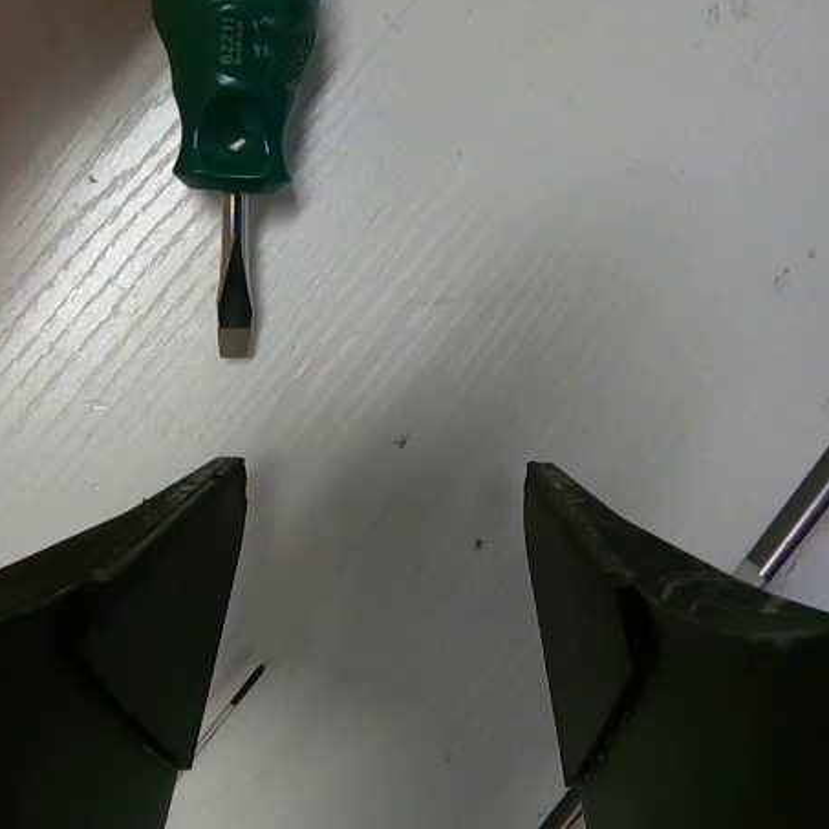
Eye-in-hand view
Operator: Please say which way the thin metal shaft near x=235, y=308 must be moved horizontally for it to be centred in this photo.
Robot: right
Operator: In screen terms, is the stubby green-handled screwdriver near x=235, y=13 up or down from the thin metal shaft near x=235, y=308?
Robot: up
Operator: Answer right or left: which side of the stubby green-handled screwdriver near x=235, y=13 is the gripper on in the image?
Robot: right
